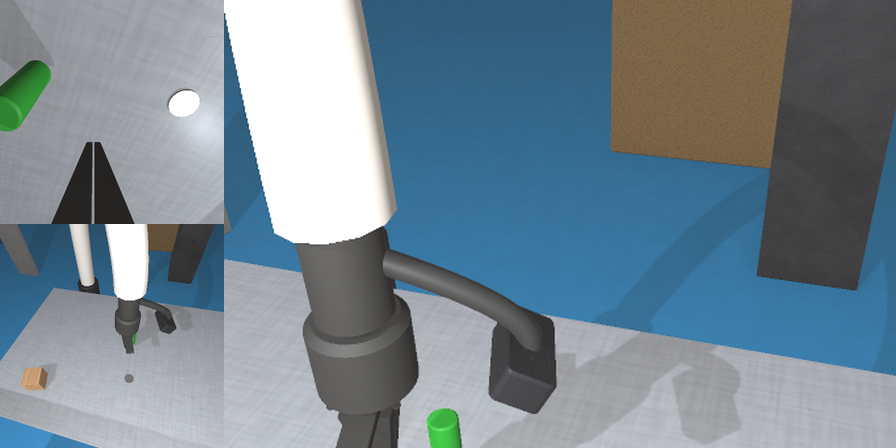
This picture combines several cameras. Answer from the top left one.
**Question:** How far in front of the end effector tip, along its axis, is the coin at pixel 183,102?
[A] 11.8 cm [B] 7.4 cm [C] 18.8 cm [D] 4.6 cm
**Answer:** D

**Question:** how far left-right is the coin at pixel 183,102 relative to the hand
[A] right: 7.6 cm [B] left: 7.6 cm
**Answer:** A

